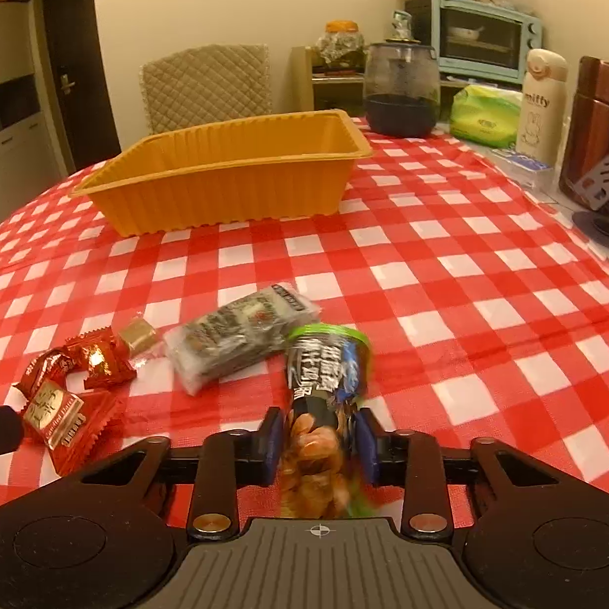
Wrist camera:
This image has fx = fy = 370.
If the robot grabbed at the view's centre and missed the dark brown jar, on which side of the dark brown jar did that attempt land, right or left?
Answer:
left
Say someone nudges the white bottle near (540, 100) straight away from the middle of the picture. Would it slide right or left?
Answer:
right
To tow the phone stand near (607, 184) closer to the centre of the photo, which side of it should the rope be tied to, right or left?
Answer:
left
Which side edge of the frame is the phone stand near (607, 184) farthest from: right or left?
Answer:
left
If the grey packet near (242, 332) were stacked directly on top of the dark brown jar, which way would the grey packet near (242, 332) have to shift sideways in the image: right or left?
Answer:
right
